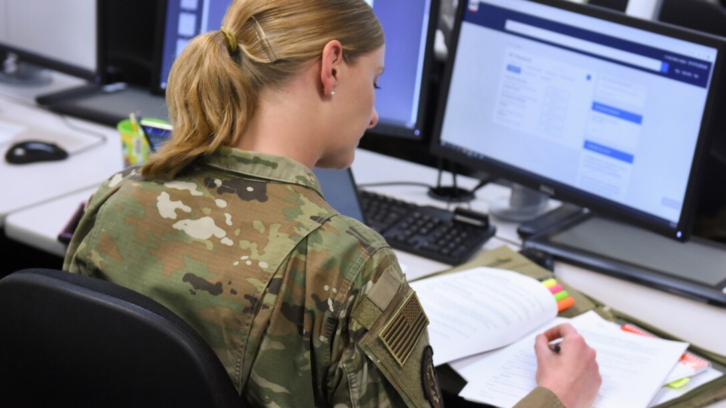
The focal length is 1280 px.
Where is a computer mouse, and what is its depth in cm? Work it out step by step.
Position in the image: (34, 152)
Endpoints: (5, 153), (67, 152)
Span in the image = √((67 − 5)² + (153 − 152)²) = 62 px
Physical span ≈ 10.4 cm
Depth = focal length × physical span / span in the image = 1280 × 10.4 / 62 = 214.7 cm
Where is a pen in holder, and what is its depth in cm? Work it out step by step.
Position in the image: (132, 141)
Endpoints: (129, 115), (137, 163)
Span in the image = √((137 − 129)² + (163 − 115)²) = 49 px
Physical span ≈ 7.8 cm
Depth = focal length × physical span / span in the image = 1280 × 7.8 / 49 = 203.8 cm
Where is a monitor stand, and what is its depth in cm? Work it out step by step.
Position in the image: (520, 205)
Endpoints: (489, 211), (549, 200)
Span in the image = √((549 − 489)² + (211 − 200)²) = 61 px
Physical span ≈ 9.8 cm
Depth = focal length × physical span / span in the image = 1280 × 9.8 / 61 = 205.6 cm
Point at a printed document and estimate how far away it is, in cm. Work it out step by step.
Position in the image: (612, 357)
Endpoints: (467, 377), (682, 353)
Span in the image = √((682 − 467)² + (377 − 353)²) = 216 px
Physical span ≈ 27.7 cm
Depth = focal length × physical span / span in the image = 1280 × 27.7 / 216 = 164.1 cm
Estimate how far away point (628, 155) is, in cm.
184.8
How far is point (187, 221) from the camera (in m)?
1.432
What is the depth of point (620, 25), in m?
1.821
